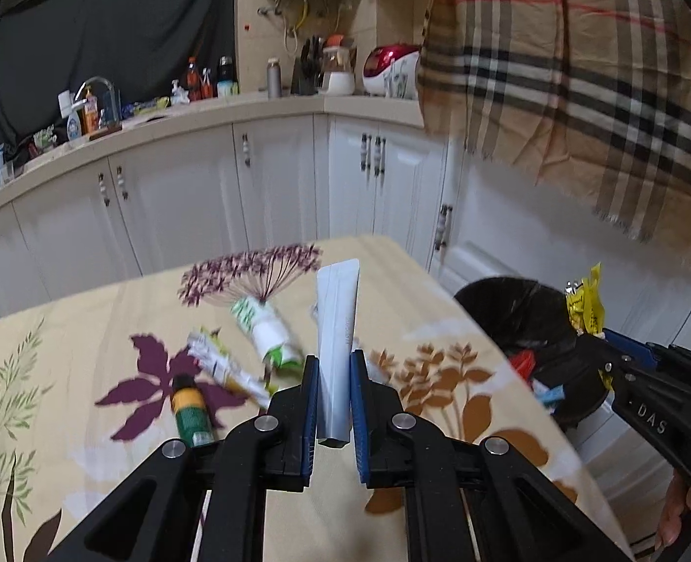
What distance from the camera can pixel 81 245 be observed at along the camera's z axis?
29.61 inches

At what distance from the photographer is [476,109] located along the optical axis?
44.1cm

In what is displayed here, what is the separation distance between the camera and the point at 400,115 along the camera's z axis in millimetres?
659

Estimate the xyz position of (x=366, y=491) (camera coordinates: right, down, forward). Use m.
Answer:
(0.014, 0.123, 0.147)

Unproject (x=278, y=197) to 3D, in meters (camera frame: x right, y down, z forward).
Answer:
(-0.253, -0.316, 1.092)

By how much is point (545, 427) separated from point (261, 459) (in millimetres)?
212

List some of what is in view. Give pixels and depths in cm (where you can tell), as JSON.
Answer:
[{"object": "worktop", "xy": [83, 353], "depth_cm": 21.3}, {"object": "pale grey-blue tube", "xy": [338, 333], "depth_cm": 12.5}, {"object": "plaid cloth", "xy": [576, 82]}, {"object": "small dark green bottle", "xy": [189, 414], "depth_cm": 16.1}]

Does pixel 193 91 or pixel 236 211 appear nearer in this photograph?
pixel 236 211

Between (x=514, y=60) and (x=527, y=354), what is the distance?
46.8 centimetres

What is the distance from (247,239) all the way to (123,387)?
98.5cm

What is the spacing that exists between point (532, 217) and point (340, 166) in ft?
2.411

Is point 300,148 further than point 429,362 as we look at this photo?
Yes

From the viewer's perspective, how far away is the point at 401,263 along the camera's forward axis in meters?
0.341

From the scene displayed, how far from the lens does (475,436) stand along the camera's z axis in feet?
0.565

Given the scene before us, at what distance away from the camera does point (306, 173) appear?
3.595 feet

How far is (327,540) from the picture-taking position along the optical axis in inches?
4.76

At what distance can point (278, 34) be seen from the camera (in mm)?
1129

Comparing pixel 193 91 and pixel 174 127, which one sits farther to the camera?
pixel 193 91
